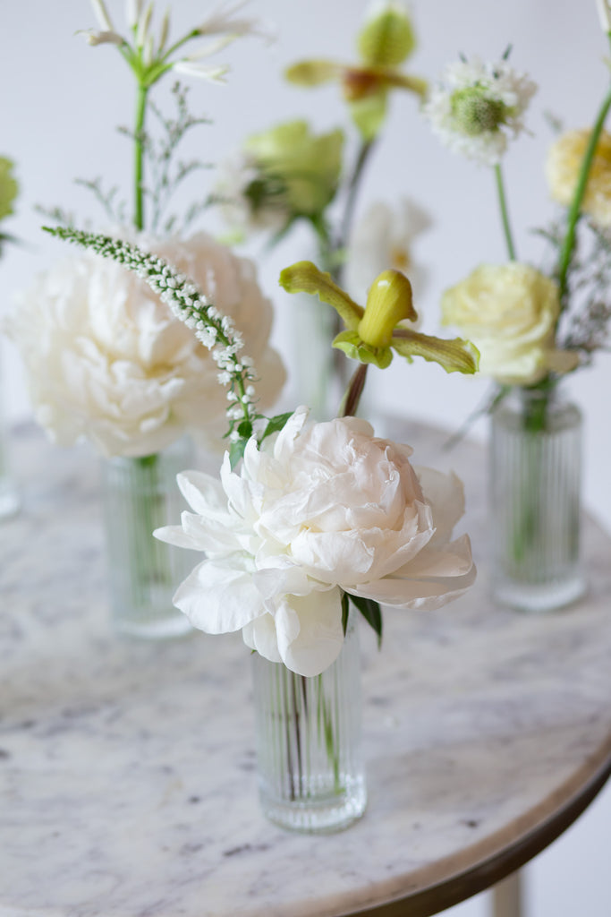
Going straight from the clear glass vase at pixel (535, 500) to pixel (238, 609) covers 28.6cm.
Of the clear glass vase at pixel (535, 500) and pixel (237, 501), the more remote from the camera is the clear glass vase at pixel (535, 500).
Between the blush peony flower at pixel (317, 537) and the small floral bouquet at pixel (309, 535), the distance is 0.4cm.
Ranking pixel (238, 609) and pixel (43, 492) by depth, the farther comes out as pixel (43, 492).
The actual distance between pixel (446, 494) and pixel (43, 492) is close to 44.5cm.
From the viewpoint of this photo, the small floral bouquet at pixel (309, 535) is 55.1cm away.
